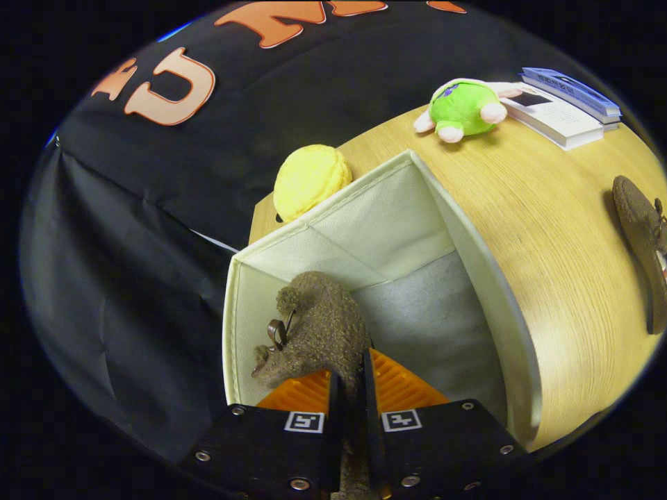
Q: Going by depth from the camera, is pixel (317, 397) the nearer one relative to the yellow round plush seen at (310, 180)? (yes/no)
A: yes
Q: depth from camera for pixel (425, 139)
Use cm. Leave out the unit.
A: 36.3
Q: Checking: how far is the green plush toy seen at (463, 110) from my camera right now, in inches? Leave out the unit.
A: 9.1
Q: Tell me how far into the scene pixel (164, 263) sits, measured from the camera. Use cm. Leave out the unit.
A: 65.8
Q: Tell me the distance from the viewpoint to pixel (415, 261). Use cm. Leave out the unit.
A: 23.9
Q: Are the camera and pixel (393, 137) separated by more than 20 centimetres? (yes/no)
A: yes
